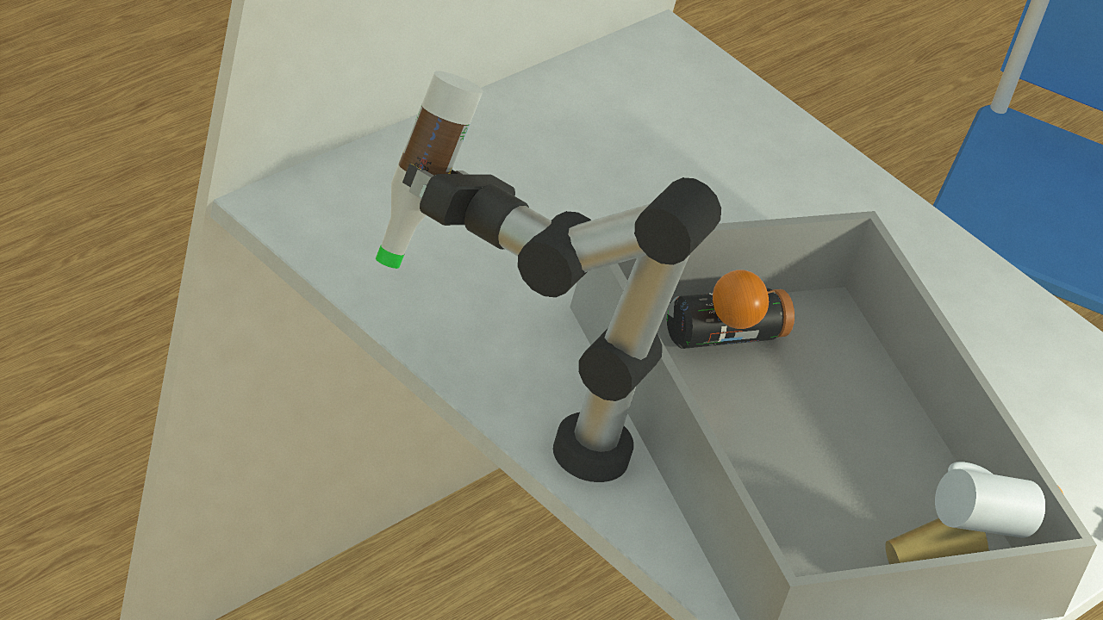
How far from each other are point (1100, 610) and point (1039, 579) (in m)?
1.45

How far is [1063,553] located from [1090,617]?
144.2 cm

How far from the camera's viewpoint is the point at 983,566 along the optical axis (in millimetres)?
3452

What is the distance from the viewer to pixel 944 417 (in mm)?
3766

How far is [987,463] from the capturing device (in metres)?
3.68

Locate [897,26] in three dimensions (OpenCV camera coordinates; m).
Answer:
(0.688, -0.565, 6.086)

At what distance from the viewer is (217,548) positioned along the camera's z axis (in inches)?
171.67

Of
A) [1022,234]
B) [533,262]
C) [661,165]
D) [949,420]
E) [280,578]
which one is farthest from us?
[1022,234]

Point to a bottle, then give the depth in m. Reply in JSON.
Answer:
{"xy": [428, 155], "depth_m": 3.488}

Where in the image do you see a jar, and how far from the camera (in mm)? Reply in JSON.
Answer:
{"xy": [709, 330], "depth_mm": 3766}

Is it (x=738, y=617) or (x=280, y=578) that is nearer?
(x=738, y=617)

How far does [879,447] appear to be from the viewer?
12.259 feet

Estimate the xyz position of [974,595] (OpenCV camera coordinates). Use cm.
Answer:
(48.2, 32.5, 348.5)

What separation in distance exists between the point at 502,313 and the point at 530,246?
39.8 centimetres

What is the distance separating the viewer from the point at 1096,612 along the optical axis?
4.90m

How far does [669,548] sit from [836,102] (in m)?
2.44

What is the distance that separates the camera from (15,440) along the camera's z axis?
467.2 centimetres

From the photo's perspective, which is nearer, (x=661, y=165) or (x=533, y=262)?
(x=533, y=262)

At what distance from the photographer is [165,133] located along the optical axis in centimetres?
532.1
